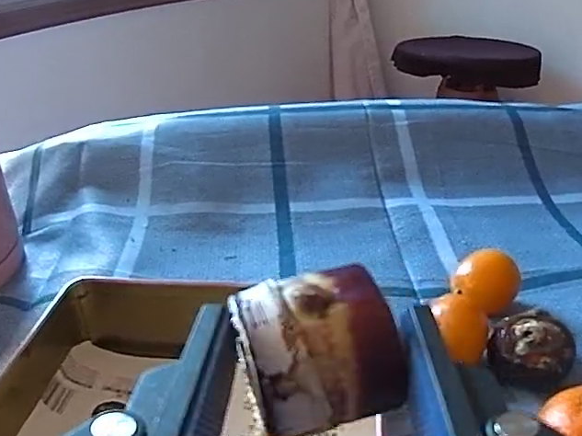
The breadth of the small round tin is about 0.030m.
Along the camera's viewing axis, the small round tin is 0.103m out.
